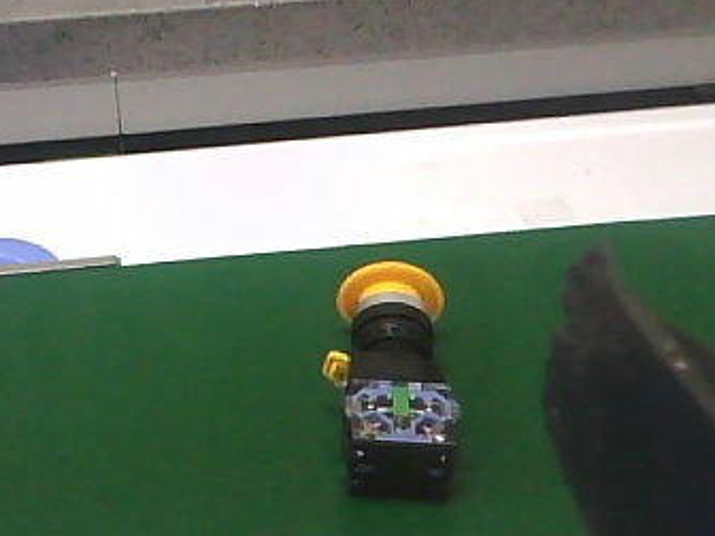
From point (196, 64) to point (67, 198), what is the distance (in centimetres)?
10.4

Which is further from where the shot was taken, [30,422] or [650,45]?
[650,45]

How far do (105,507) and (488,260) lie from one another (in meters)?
0.184

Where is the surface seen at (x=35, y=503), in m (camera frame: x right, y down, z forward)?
(-0.107, 0.077, 0.349)

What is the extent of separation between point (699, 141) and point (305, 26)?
9.39 inches

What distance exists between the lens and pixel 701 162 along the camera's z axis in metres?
0.613

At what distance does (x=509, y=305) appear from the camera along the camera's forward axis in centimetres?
42.5

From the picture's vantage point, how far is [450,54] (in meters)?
0.598

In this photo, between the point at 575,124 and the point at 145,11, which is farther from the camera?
the point at 575,124

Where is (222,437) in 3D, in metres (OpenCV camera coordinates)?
(-0.048, 0.059, 0.373)

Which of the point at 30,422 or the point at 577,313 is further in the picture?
the point at 30,422

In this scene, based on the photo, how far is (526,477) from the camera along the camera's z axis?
36.7 centimetres

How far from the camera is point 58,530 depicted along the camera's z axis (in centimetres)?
34.2

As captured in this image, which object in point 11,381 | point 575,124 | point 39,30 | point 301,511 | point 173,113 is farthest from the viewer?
point 575,124

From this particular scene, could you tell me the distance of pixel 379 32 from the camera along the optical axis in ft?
1.884

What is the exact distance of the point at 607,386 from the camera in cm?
10.8

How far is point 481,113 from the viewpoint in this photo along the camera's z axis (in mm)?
639

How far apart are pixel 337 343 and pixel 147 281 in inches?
3.27

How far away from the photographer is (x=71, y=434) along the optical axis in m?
0.370

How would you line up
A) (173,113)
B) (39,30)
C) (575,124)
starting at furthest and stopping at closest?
(575,124) → (173,113) → (39,30)

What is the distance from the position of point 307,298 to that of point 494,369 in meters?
0.077

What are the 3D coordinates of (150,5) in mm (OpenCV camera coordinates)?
(-111, -141, 544)

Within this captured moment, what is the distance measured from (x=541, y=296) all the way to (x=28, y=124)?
315 mm
